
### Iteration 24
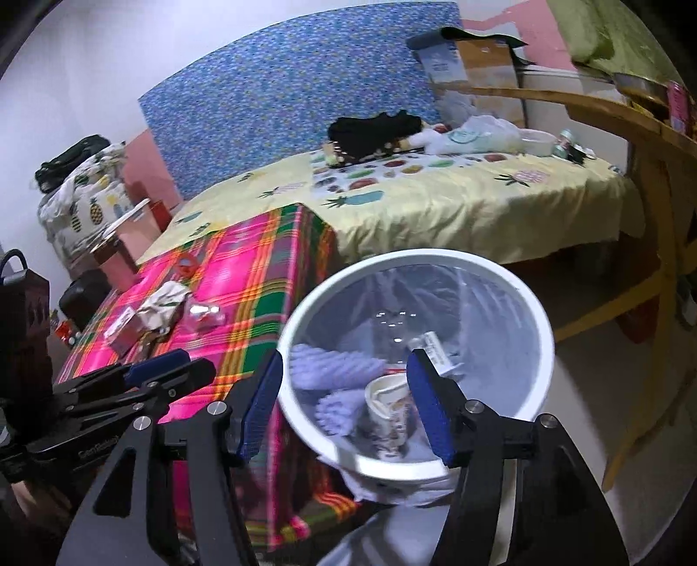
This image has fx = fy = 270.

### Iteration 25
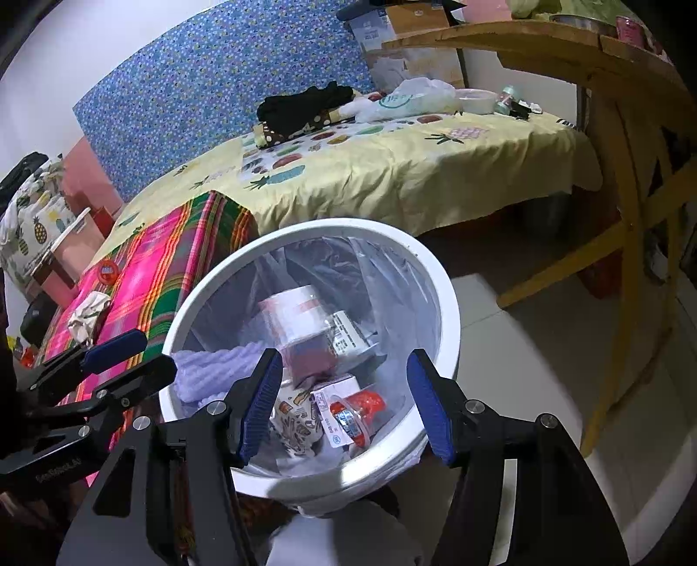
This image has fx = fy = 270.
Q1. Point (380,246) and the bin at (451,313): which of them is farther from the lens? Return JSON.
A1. {"answer": "point (380,246)"}

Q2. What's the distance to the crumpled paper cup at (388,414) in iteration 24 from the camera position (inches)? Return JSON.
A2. {"answer_in": 8}

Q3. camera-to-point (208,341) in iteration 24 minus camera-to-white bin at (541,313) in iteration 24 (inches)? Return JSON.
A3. {"answer_in": 4}

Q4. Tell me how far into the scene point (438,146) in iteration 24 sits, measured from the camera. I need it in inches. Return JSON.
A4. {"answer_in": 34}

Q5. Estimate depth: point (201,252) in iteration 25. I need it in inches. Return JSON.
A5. {"answer_in": 13}

